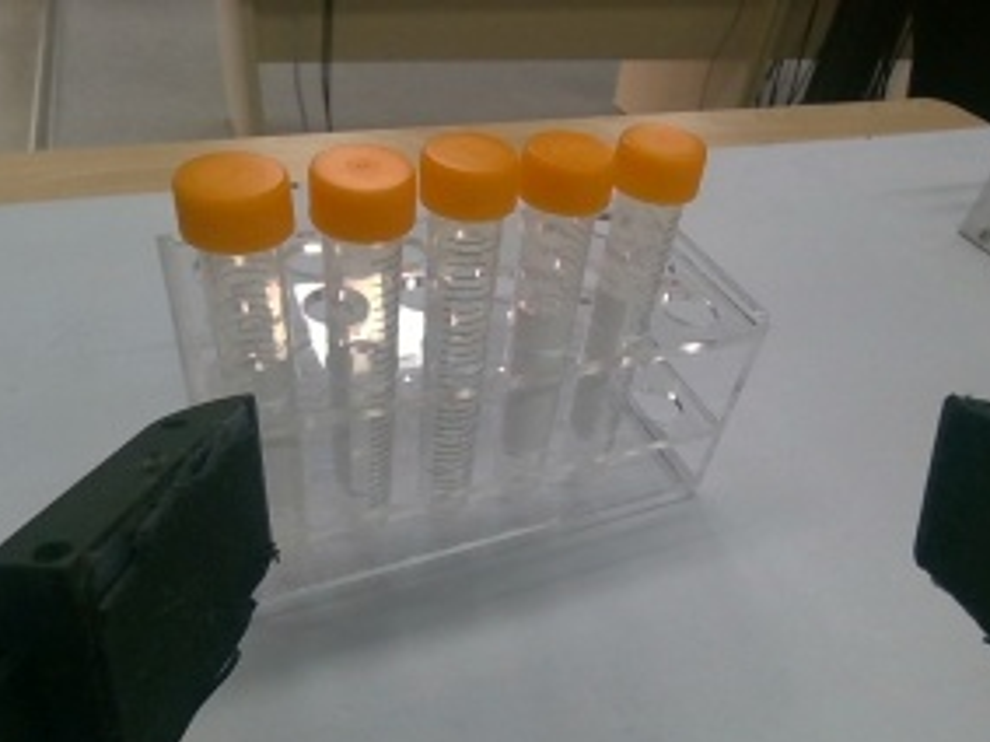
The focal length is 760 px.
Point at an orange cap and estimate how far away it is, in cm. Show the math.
Location: (232, 194)
Opposite edges: (175, 211), (289, 194)
Size in the image = √((289 - 175)² + (211 - 194)²) = 115 px
Physical size ≈ 2.0 cm
Distance = focal length · physical size / size in the image = 760 · 2.0 / 115 = 13.2 cm
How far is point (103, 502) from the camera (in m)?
0.069
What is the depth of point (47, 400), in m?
0.257
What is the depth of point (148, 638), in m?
0.068
